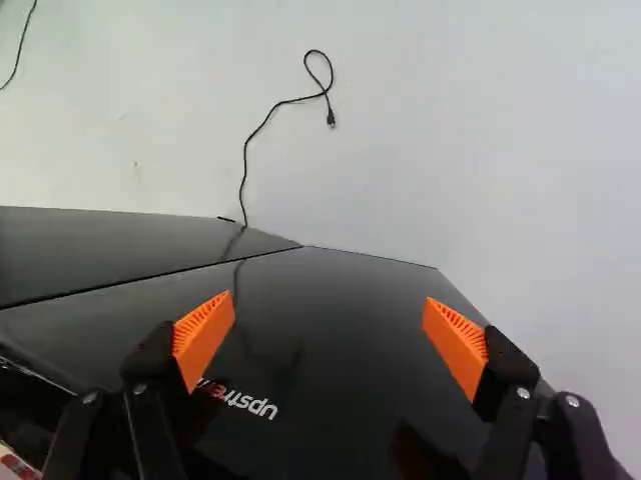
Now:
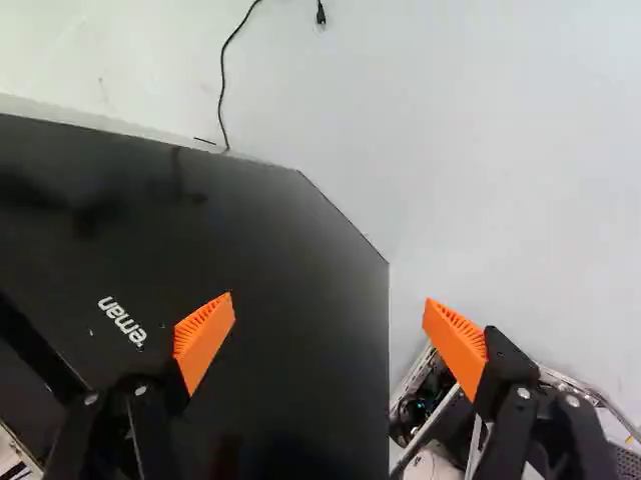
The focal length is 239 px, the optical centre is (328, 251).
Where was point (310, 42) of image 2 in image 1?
[323, 137]
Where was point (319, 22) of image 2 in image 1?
[330, 123]
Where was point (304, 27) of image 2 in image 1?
[317, 127]
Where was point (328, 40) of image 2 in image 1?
[339, 134]
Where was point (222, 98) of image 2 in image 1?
[244, 183]
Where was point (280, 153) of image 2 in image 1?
[294, 231]
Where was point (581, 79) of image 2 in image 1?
[574, 167]
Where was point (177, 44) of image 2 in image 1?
[206, 139]
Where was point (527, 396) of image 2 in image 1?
on the gripper
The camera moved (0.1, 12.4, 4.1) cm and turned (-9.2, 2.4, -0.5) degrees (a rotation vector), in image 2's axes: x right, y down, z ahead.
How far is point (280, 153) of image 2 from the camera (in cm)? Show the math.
In image 1: (294, 231)
Lens distortion: small
Corrected for the turn = (294, 231) rotated by (9.2, -2.4, 0.5) degrees = (283, 191)
Shift in y = 191 - 153 = 38 px
Pixels from centre = 191 - 251 = -60 px
Depth = (focal length * move down - pixels from centre * move ahead) / shift = (239 * 12.4 - (-60) * 4.1) / 38 = (2963.6 - (-246)) / 38 = 3209.6 / 38 = 84.5 cm
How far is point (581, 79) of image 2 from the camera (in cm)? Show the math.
In image 1: (574, 167)
Lens distortion: too large to triangulate
Depth by eye: about 61.0 cm
